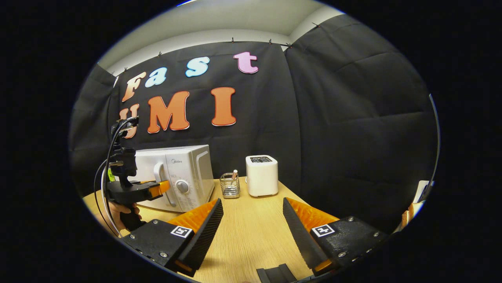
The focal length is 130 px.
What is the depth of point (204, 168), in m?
0.446
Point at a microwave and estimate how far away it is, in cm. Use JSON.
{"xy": [188, 173], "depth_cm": 30.8}
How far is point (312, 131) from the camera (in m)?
0.731
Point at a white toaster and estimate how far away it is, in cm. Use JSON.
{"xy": [261, 175], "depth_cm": 44.0}
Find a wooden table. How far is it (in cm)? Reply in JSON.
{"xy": [251, 236], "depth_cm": 23.6}
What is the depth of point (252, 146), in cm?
79.3
